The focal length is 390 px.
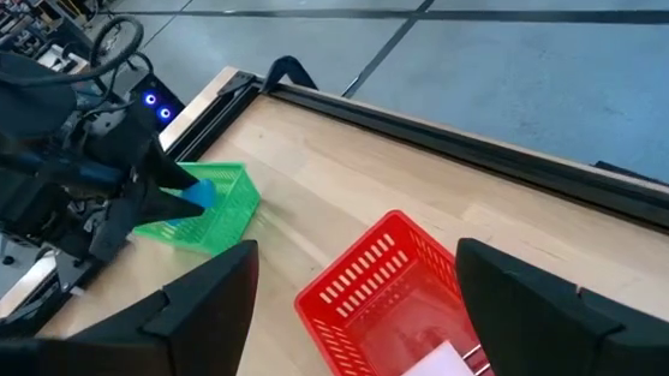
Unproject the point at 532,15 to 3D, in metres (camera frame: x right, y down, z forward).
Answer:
(0.859, -0.750, 1.706)

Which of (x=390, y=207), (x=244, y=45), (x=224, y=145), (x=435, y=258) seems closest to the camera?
(x=435, y=258)

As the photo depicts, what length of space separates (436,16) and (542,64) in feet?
2.385

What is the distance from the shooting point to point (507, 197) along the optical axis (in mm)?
337

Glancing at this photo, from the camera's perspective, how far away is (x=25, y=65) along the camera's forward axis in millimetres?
290

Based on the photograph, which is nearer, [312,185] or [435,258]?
[435,258]

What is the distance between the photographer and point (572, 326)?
2.54 inches

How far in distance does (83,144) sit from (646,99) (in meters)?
1.514

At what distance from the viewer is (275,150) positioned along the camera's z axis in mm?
545

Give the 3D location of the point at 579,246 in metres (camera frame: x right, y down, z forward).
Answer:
(0.179, 0.043, 0.287)

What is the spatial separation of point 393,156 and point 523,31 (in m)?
1.581

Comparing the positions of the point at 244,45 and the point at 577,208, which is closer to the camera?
the point at 577,208

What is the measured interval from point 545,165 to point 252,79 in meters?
0.491

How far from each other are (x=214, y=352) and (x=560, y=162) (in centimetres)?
31.9

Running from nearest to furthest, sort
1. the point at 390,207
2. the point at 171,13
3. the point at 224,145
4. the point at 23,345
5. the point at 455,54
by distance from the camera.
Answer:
the point at 23,345 < the point at 390,207 < the point at 224,145 < the point at 455,54 < the point at 171,13

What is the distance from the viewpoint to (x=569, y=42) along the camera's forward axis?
151.7cm

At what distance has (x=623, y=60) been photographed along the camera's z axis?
53.30 inches

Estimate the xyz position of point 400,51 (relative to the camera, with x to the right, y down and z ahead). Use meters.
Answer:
(0.340, -0.708, 2.030)

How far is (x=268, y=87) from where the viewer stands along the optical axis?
2.000ft

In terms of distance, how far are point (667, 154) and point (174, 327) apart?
1426 millimetres

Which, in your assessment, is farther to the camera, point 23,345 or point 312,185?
point 312,185

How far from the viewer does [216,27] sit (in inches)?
145.03

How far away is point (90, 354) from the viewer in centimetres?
4.2
